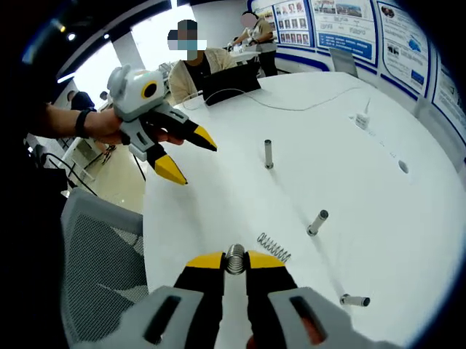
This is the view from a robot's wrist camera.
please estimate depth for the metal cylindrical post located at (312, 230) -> Approximately 0.179 metres.
